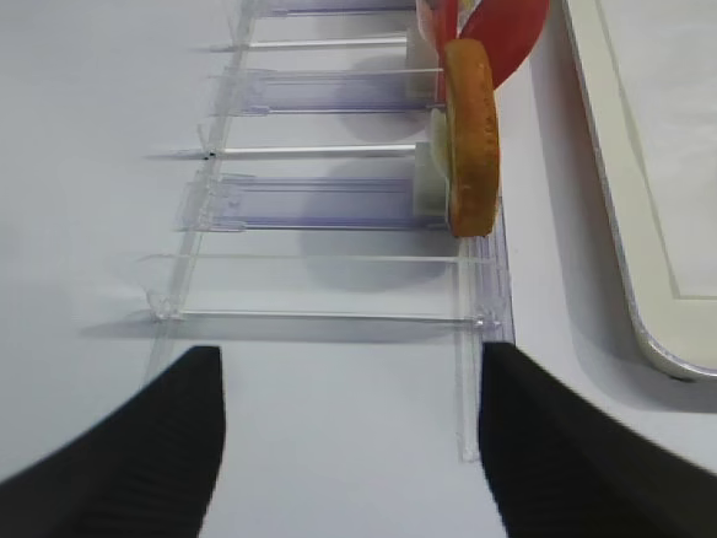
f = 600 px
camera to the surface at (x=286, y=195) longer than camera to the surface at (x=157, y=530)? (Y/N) Y
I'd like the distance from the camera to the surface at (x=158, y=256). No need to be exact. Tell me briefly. The surface at (x=158, y=256) is at a depth of 14 in.
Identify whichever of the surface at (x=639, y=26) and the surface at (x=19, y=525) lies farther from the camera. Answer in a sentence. Measured from the camera, the farther of the surface at (x=639, y=26) and the surface at (x=19, y=525) is the surface at (x=639, y=26).
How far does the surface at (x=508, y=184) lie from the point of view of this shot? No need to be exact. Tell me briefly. The camera depth at the surface at (x=508, y=184) is 14 in.
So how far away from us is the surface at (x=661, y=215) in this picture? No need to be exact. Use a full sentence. The distance from the camera to the surface at (x=661, y=215) comes out to 13 in.
